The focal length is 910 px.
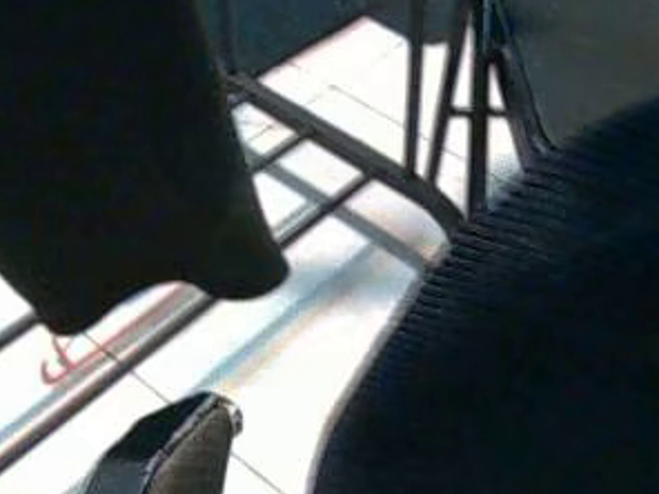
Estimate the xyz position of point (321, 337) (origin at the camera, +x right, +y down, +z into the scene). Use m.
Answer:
(-0.008, 0.102, 1.016)

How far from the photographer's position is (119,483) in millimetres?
85

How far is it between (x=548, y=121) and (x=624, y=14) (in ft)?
0.59

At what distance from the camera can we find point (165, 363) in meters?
0.98

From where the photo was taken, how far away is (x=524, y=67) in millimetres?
800

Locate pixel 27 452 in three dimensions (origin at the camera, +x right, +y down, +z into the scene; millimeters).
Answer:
(-296, 204, 906)

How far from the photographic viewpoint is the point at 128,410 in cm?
93.8

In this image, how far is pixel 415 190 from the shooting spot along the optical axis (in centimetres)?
93.3

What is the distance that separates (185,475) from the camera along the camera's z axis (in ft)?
0.30

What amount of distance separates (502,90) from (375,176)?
0.19m

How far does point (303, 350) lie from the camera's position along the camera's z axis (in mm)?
1003

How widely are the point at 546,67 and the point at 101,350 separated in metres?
0.55

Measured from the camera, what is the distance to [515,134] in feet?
2.58
